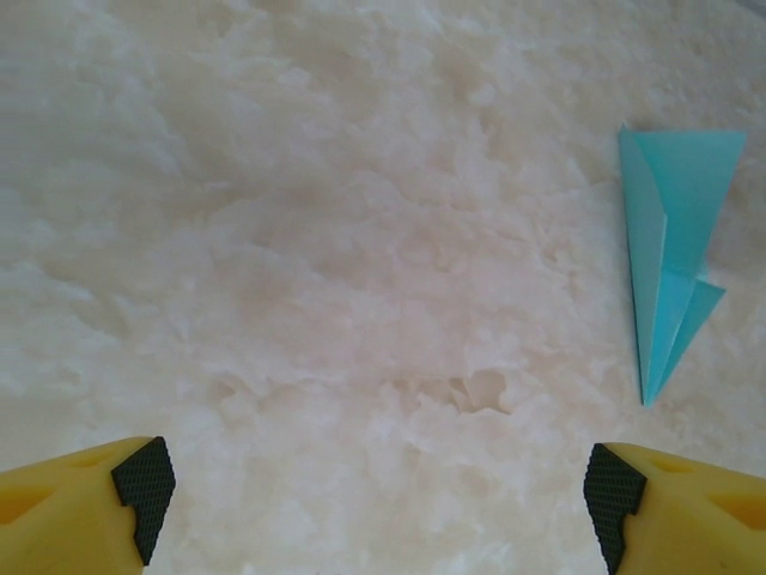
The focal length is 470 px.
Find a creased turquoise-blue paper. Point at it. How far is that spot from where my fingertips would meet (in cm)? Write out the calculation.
Where the fingertips would meet: at (379, 463), depth ≈ 9.4 cm
Creased turquoise-blue paper: at (676, 173), depth ≈ 33.4 cm
Ahead = object depth - fingertip depth = 33.4 - 9.4 = 24.0 cm
Right of the fingertips ≈ 21.6 cm
Down from the fingertips ≈ -11.9 cm
Straight-line distance = √(ahead² + right² + down²) = √(24.0² + 21.6² + (-11.9)²) = 34.4 cm
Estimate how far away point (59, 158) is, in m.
0.227
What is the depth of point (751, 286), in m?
0.396
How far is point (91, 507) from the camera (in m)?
0.070
